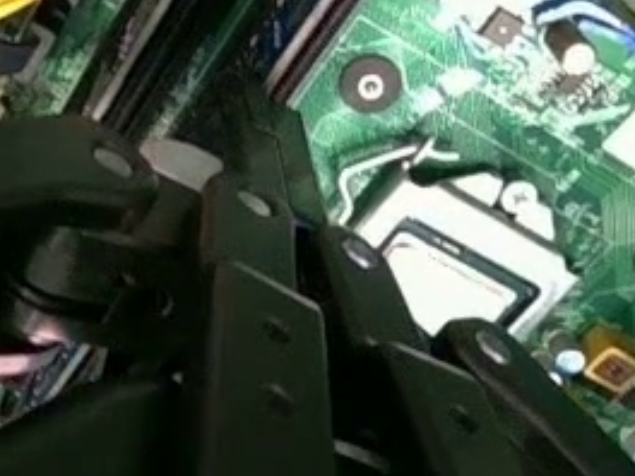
3D dist the spot at <458, 217> to the spot at <215, 68> = 5.8 cm
the spot at <590, 128> distance to camera = 19.4 cm
3D dist the spot at <590, 128> to the spot at <628, 109> = 0.8 cm
